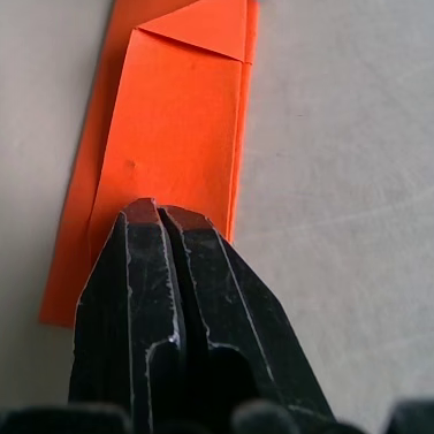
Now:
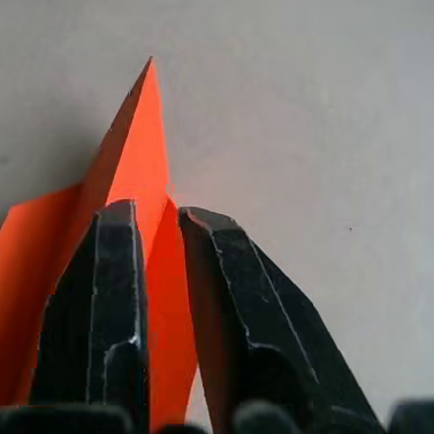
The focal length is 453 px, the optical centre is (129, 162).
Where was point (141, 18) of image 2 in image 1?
out of view
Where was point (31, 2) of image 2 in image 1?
out of view
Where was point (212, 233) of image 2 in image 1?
on the gripper
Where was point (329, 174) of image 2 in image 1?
out of view
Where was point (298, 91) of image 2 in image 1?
out of view
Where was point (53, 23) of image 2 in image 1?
out of view
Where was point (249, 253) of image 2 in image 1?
on the gripper
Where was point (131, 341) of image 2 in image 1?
on the gripper
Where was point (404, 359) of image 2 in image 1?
out of view
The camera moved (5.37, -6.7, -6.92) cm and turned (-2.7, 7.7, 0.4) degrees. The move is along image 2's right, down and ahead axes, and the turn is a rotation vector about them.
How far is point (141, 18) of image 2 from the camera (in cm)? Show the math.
Same point in image 1: out of view, so can't triangulate
Depth: about 24.2 cm
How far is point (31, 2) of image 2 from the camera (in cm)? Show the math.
Same point in image 1: out of view, so can't triangulate
Depth: about 24.9 cm
